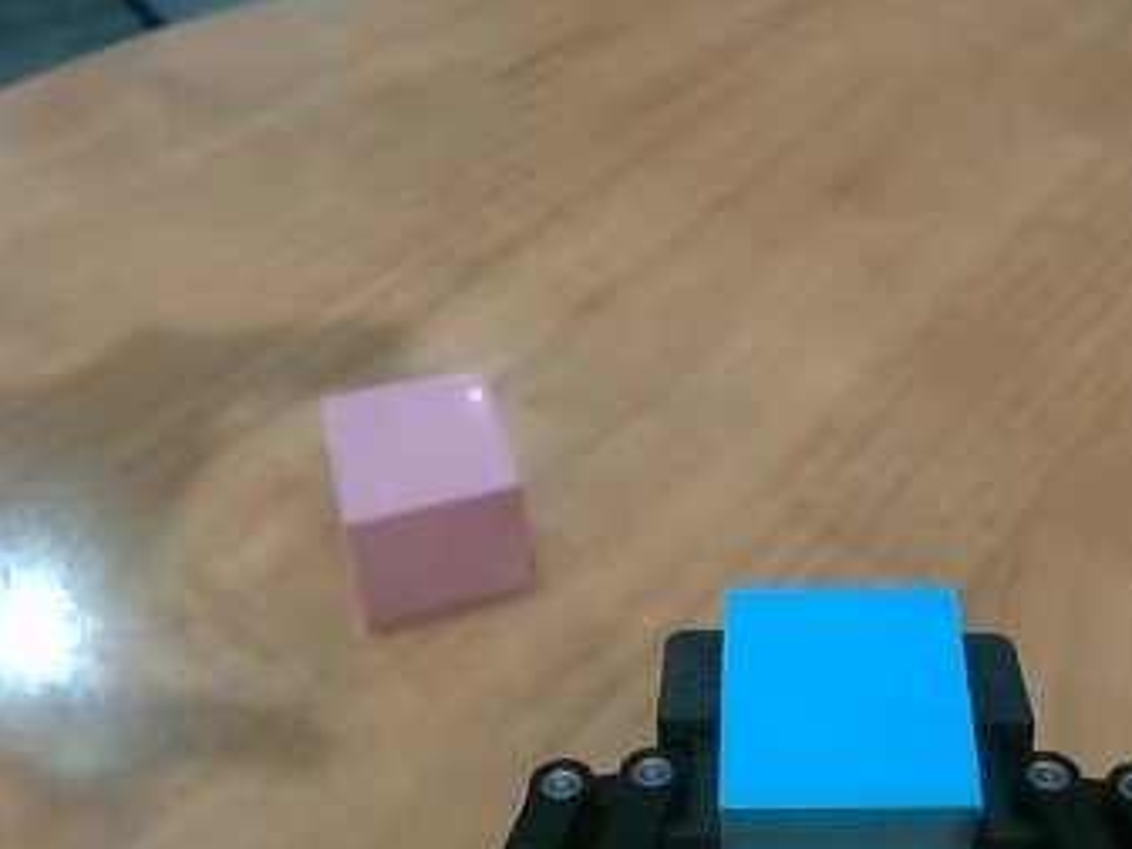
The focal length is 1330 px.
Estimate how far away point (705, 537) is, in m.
0.259
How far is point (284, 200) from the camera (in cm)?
32.9
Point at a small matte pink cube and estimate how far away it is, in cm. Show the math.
Pixel: (426, 480)
Edge pixels: (404, 381), (453, 605)
Apparent size = √((453 − 404)² + (605 − 381)²) = 229 px
Actual size ≈ 4.1 cm
Distance from the camera = focal length × actual size / apparent size = 1330 × 4.1 / 229 = 23.8 cm
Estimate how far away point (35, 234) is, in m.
0.314
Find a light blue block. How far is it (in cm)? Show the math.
Pixel: (854, 790)
Edge pixels: (722, 754), (975, 754)
Apparent size = 975 − 722 = 253 px
Actual size ≈ 2.7 cm
Distance from the camera = focal length × actual size / apparent size = 1330 × 2.7 / 253 = 14.2 cm
